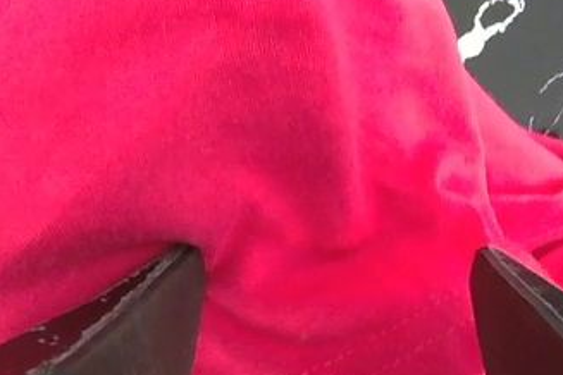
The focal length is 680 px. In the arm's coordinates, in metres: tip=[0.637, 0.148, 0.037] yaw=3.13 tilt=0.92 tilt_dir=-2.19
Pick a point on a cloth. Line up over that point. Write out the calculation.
Cloth: pixel (111, 12)
Spot straight below the gripper: (325, 262)
Gap right in the picture: about -0.046 m
Gap up in the picture: about 0.052 m
Picture right, in the arm's axes = (cos(yaw), sin(yaw)) = (cos(3.13), sin(3.13)) = (-1.000, 0.012)
Picture up, in the arm's axes = (-sin(yaw), cos(yaw)) = (-0.012, -1.000)
Move = gap right * picture right + gap up * picture up = -0.046 * (-1.000, 0.012) + 0.052 * (-0.012, -1.000) = (0.045, -0.053) m
New position = tip + move = (0.637, 0.148) + (0.045, -0.053) = (0.682, 0.095) m
Distance to move = sqrt(0.045^2 + (-0.053)^2) = 0.070 m
Lined up before the move (within 0.02 m)? 0.070 >= 0.02, so no
